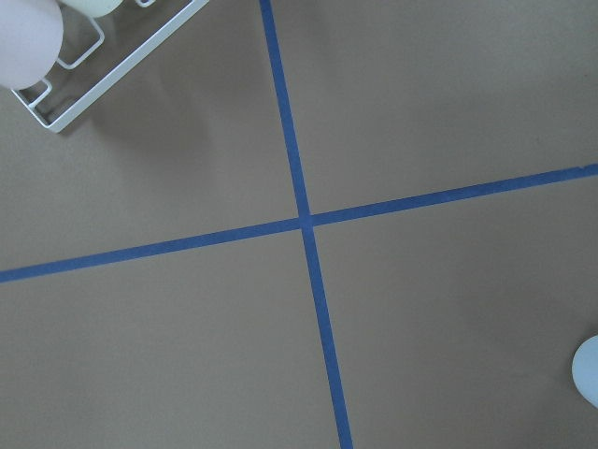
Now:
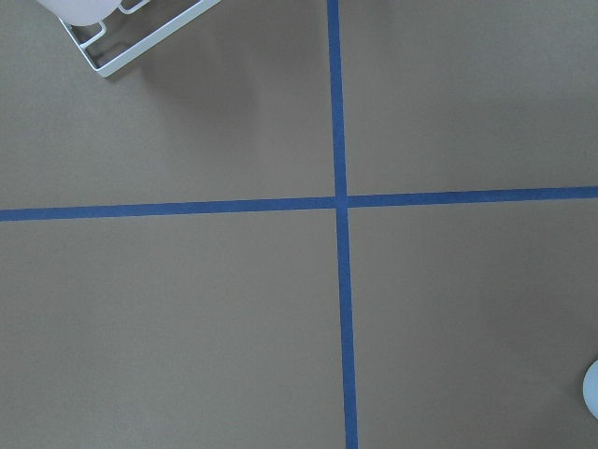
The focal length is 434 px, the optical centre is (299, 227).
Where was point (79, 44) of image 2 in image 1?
[28, 104]
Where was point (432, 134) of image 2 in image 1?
[385, 142]
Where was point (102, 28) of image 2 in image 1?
[47, 85]
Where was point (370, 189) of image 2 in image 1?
[332, 205]
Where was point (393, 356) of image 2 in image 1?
[379, 369]
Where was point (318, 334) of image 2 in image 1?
[300, 357]
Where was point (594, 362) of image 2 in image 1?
[579, 347]
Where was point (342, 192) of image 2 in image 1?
[305, 212]
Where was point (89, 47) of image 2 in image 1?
[38, 105]
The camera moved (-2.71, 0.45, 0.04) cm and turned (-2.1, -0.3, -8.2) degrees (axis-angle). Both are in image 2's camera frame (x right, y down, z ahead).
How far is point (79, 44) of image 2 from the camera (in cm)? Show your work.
Match in image 1: (28, 104)
Lens distortion: small
Corrected for the turn = (28, 104) rotated by (2.1, 0.3, 8.2) degrees = (49, 49)
Shift in x = 49 − 79 = -30 px
Pixels from centre = 49 − 299 = -250 px
Depth = (focal length × move right − pixels from centre × move ahead) / shift = (434 × (-2.71) − (-250) × 0.04) / (-30) = (-1176.14 − (-10)) / (-30) = -1166.14 / (-30) = 38.9 cm
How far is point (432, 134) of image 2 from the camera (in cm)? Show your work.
Match in image 1: (385, 142)
Lens distortion: small
Corrected for the turn = (385, 142) rotated by (2.1, 0.3, 8.2) degrees = (400, 139)
Shift in x = 400 − 432 = -32 px
Pixels from centre = 400 − 299 = 101 px
Depth = (focal length × move right − pixels from centre × move ahead) / shift = (434 × (-2.71) − 101 × 0.04) / (-32) = (-1176.14 − 4.04) / (-32) = -1180.18 / (-32) = 36.9 cm
